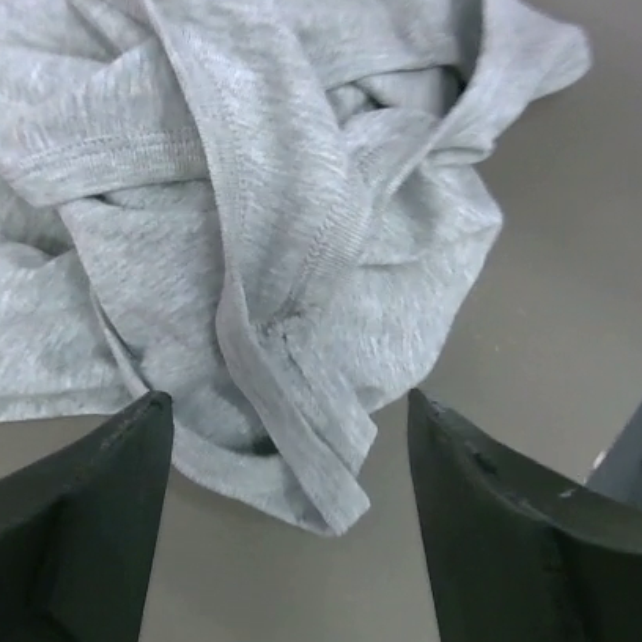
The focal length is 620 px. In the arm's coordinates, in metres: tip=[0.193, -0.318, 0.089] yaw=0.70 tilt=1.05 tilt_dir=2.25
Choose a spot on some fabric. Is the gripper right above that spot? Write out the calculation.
Fabric: pixel (214, 151)
Going straight down, the gripper lands at: (284, 411)
Gap right in the image ≈ -0.019 m
Gap up in the image ≈ 0.063 m
Image right, in the arm's axes = (cos(yaw), sin(yaw)) = (cos(0.70), sin(0.70)) = (0.765, 0.644)
Image up, in the arm's axes = (-sin(yaw), cos(yaw)) = (-0.644, 0.765)
Move = gap right · image right + gap up · image up = -0.019 · (0.765, 0.644) + 0.063 · (-0.644, 0.765) = (-0.055, 0.036) m
Goal = tip + move = (0.193, -0.318) + (-0.055, 0.036) = (0.138, -0.282) m
Length of the move = √((-0.055)² + 0.036²) = 0.066 m
Lined up (within 0.02 m)? 0.066 ≥ 0.02, so no
